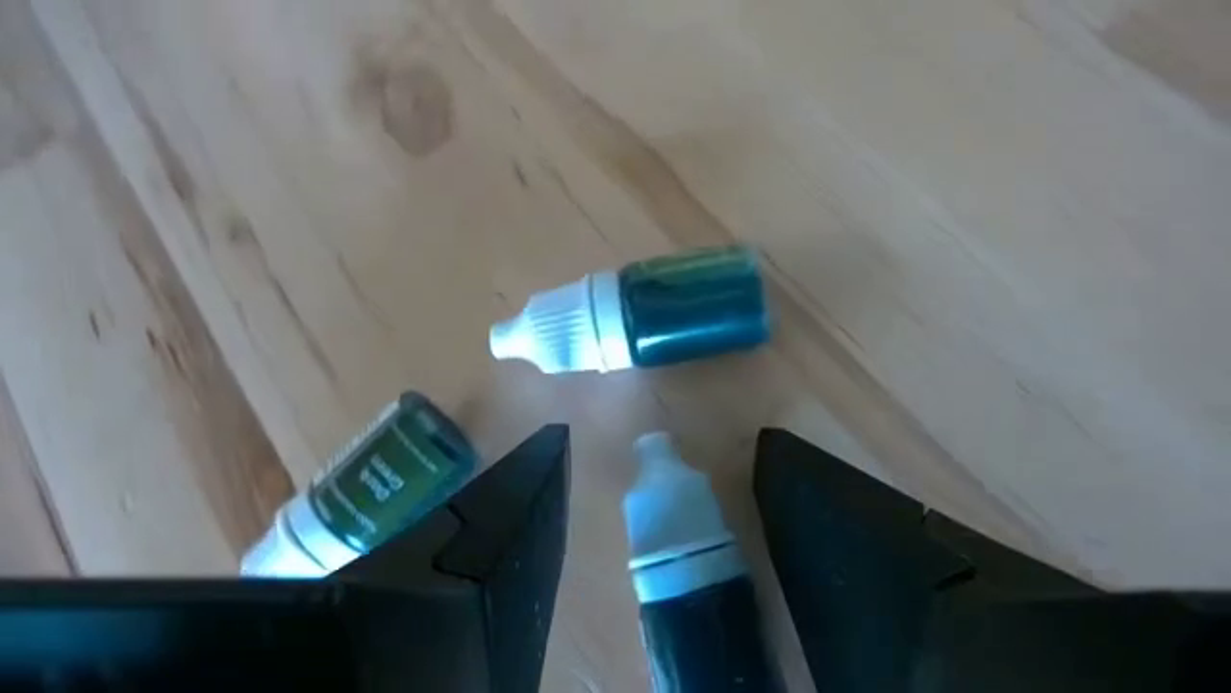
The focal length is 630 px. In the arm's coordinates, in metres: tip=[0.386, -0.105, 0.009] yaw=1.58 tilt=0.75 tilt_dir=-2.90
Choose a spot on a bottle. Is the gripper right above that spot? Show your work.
Bottle: at (668, 310)
Spot straight below the gripper: (677, 460)
Gap right in the image ≈ 0.001 m
Gap up in the image ≈ 0.021 m
Image right, in the arm's axes = (cos(yaw), sin(yaw)) = (cos(1.58), sin(1.58)) = (-0.009, 1.000)
Image up, in the arm's axes = (-sin(yaw), cos(yaw)) = (-1.000, -0.009)
Move = gap right * image right + gap up * image up = 0.001 * (-0.009, 1.000) + 0.021 * (-1.000, -0.009) = (-0.021, 0.001) m
New position = tip + move = (0.386, -0.105) + (-0.021, 0.001) = (0.365, -0.104) m
Length of the move = sqrt((-0.021)^2 + 0.001^2) = 0.021 m
Lined up (within 0.02 m)? 0.021 >= 0.02, so no
